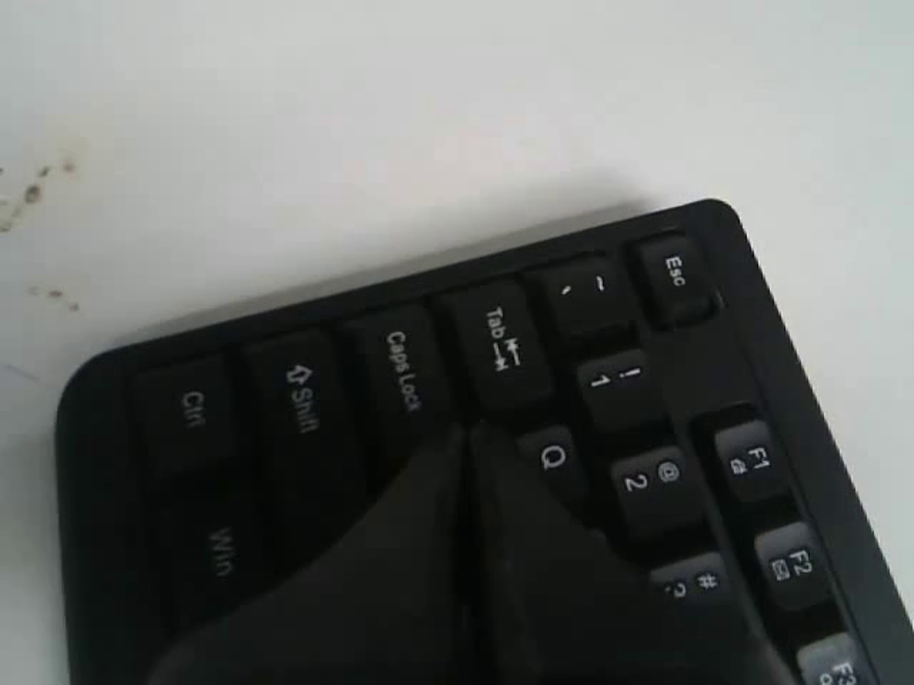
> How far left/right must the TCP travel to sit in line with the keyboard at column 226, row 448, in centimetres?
Left: 4.2 cm
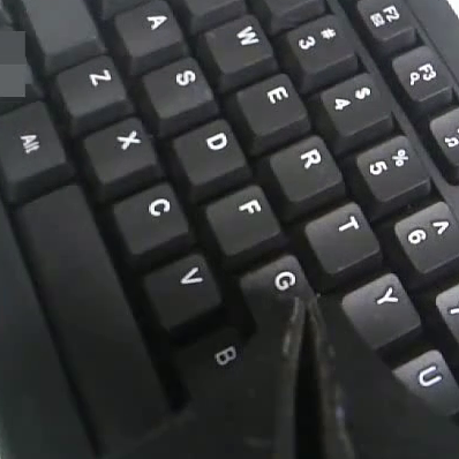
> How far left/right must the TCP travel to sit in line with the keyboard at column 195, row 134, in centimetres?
Left: 2.6 cm
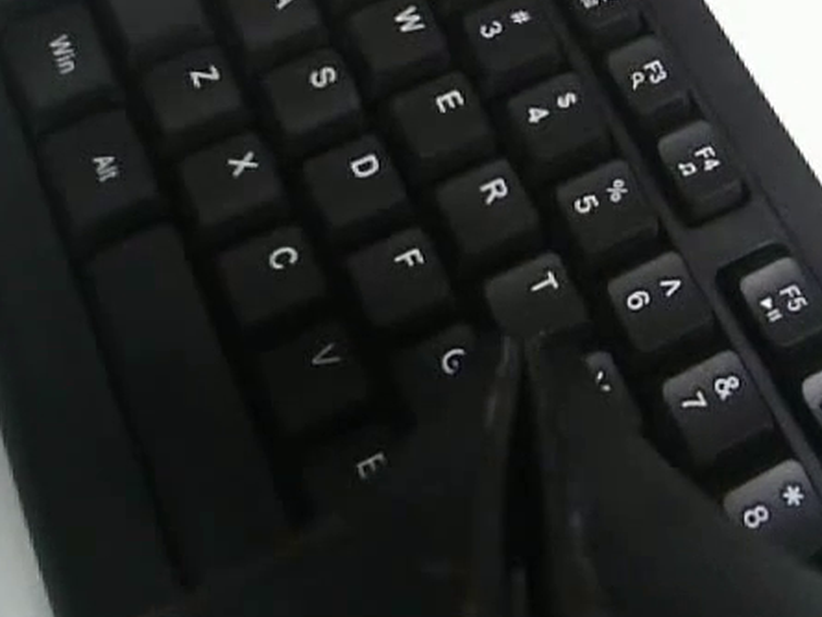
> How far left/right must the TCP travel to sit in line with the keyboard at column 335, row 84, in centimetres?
Left: 3.2 cm
